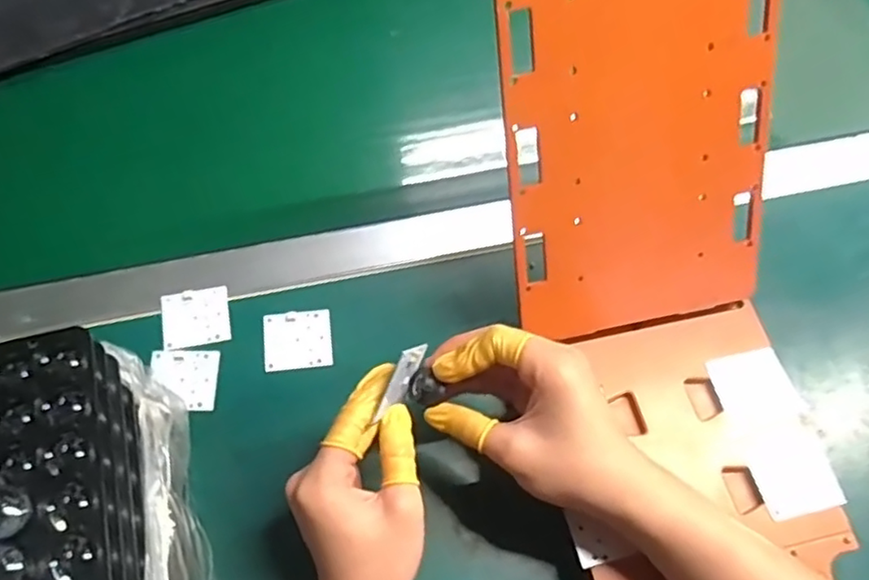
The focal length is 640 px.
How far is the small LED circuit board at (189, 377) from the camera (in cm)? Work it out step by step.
Edge pixels: (150, 367), (219, 367)
Actual size ~ 4.9 cm
Size in pixels = 219 - 150 = 69 px
Depth = focal length * actual size / size in pixels = 640 * 4.9 / 69 = 45.4 cm
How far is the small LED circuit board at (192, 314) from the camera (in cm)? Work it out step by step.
Edge pixels: (160, 317), (230, 317)
Actual size ~ 5.1 cm
Size in pixels = 230 - 160 = 70 px
Depth = focal length * actual size / size in pixels = 640 * 5.1 / 70 = 46.6 cm
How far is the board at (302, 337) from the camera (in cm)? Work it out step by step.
Edge pixels: (263, 341), (332, 341)
Actual size ~ 5.0 cm
Size in pixels = 332 - 263 = 69 px
Depth = focal length * actual size / size in pixels = 640 * 5.0 / 69 = 46.4 cm
